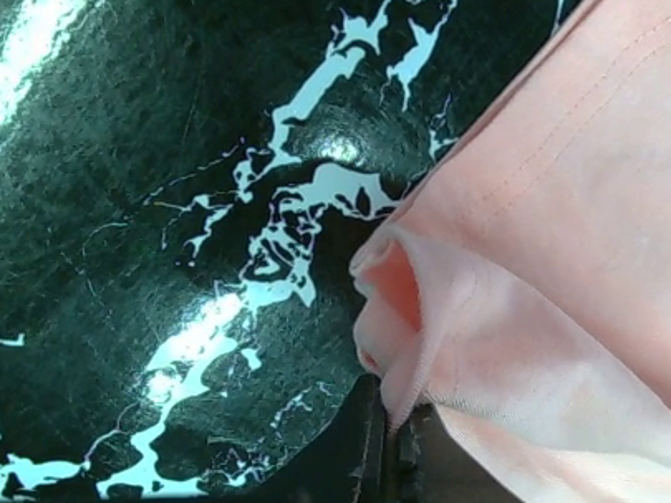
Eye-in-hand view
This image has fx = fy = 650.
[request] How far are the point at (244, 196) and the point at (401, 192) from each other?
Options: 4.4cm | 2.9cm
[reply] 4.4cm
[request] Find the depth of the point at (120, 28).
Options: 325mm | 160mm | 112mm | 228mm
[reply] 160mm
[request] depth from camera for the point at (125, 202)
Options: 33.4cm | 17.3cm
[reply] 17.3cm
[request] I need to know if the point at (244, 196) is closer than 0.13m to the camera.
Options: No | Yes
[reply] No
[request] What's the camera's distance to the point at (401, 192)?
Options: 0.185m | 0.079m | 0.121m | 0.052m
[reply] 0.185m
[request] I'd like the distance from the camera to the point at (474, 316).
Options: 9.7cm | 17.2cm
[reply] 17.2cm
